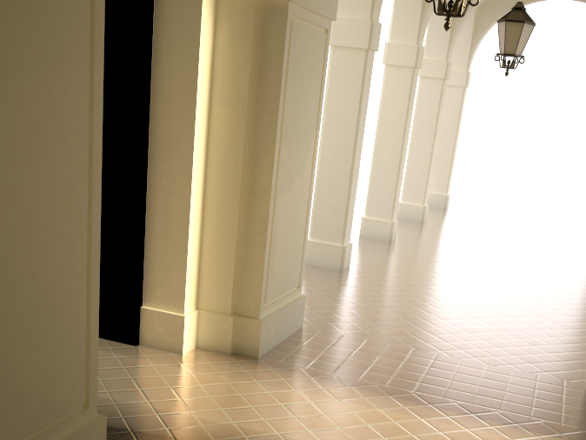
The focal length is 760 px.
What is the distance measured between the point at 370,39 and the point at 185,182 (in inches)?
233

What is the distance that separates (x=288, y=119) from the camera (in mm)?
8220

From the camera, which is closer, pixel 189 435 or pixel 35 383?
pixel 35 383

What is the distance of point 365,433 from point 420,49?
37.1 ft

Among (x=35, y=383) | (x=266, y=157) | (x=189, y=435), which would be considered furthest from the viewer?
(x=266, y=157)

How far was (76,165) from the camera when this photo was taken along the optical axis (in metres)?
4.84

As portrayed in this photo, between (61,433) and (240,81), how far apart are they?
418cm

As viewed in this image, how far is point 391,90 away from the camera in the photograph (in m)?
16.6

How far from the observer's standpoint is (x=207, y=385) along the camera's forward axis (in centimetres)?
729

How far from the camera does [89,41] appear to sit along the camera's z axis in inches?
190

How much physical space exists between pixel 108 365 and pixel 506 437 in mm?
3950

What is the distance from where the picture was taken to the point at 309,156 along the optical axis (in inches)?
356

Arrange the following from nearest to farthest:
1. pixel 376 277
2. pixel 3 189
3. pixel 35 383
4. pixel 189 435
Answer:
1. pixel 3 189
2. pixel 35 383
3. pixel 189 435
4. pixel 376 277

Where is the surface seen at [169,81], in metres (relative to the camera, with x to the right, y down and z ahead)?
(-1.19, -1.31, 7.86)

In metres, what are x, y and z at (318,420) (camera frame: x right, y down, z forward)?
(0.23, 1.80, 6.72)

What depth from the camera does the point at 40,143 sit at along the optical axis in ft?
14.7

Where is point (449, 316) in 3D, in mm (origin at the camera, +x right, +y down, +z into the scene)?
(2272, 1378, 10996)

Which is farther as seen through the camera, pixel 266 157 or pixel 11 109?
pixel 266 157

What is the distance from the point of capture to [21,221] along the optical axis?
14.4 feet

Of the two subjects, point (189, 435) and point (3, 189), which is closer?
point (3, 189)

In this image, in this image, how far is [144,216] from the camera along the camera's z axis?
26.5 ft

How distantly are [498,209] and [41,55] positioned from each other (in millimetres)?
22898

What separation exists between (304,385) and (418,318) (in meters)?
3.53
